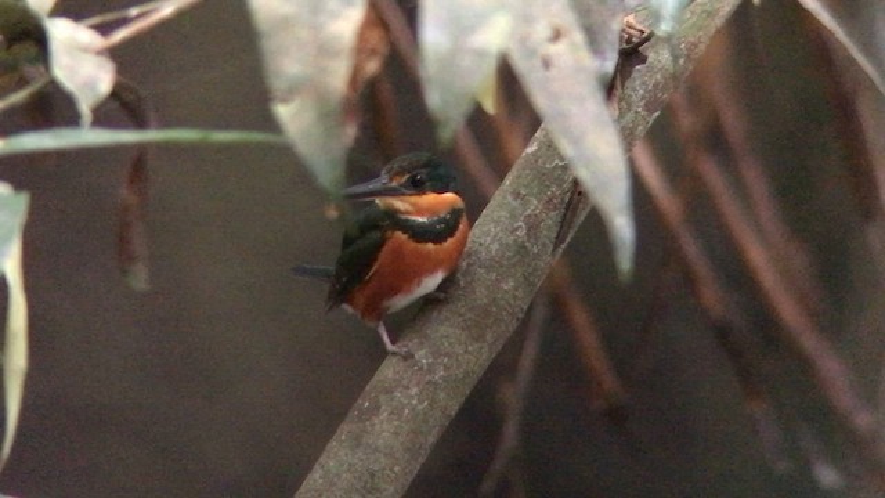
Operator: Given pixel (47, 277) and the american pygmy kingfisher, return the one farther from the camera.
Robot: Pixel (47, 277)
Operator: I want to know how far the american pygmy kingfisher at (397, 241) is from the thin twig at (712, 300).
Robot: 6.0 inches
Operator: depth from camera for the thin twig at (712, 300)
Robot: 26.7 inches
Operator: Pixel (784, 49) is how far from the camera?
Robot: 32.5 inches
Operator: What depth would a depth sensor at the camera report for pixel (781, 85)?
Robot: 32.8 inches
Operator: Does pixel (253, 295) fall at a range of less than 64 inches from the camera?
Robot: Yes
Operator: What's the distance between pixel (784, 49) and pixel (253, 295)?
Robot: 12.6 inches
